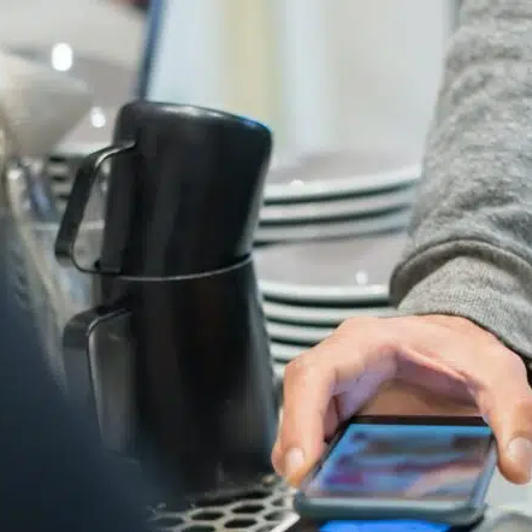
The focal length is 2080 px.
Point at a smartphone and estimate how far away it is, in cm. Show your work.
Position in the image: (403, 471)
Edge pixels: (299, 486), (497, 456)
Size in the image = √((497 − 299)² + (486 − 456)²) = 200 px
Physical size ≈ 8.0 cm
Depth = focal length × physical size ÷ size in the image = 2080 × 8.0 ÷ 200 = 83.2 cm
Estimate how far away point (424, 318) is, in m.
0.905
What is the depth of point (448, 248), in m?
0.932
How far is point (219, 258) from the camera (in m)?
0.887
